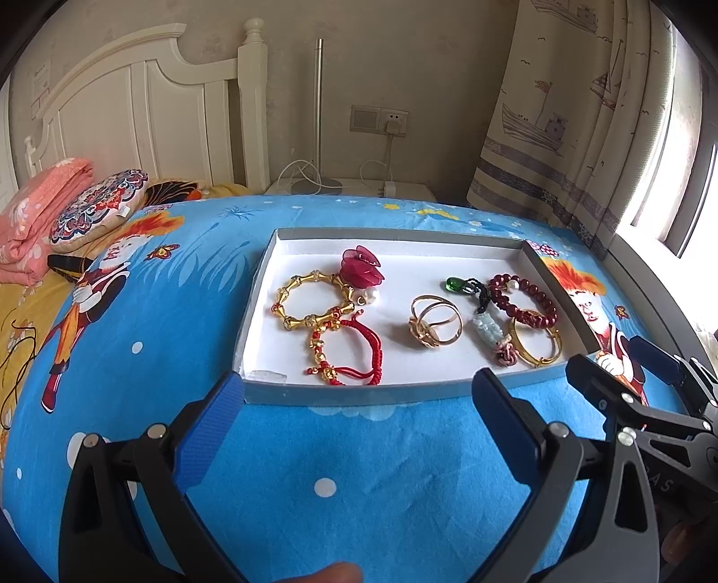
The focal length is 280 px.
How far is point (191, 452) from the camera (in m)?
0.062
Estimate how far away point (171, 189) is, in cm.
65.0
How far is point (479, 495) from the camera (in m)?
0.125
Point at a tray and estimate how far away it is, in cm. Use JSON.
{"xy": [273, 359], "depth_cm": 18.8}
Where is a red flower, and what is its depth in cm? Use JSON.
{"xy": [360, 272], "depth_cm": 22.8}
